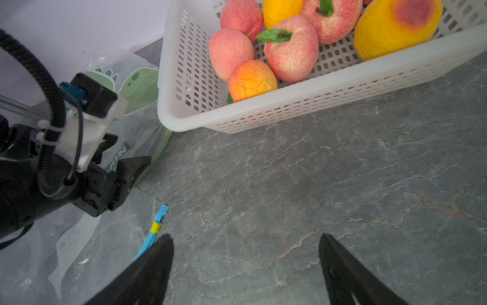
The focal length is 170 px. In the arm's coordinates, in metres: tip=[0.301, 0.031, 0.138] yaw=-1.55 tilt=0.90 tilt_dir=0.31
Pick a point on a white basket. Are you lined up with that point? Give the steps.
White basket: pixel (193, 92)
Going straight down, the gripper lands at: (281, 234)
Gap right in the image ~ -0.097 m
Gap up in the image ~ 0.167 m
Image right, in the arm's axes = (cos(yaw), sin(yaw)) = (cos(-1.55), sin(-1.55)) = (0.021, -1.000)
Image up, in the arm's axes = (-sin(yaw), cos(yaw)) = (1.000, 0.021)
Move = gap right * image right + gap up * image up = -0.097 * (0.021, -1.000) + 0.167 * (1.000, 0.021) = (0.165, 0.101) m
New position = tip + move = (0.301, 0.031) + (0.165, 0.101) = (0.466, 0.132) m
Length of the move = sqrt(0.165**2 + 0.101**2) = 0.193 m
Lined up (within 0.02 m)? 0.193 >= 0.02, so no
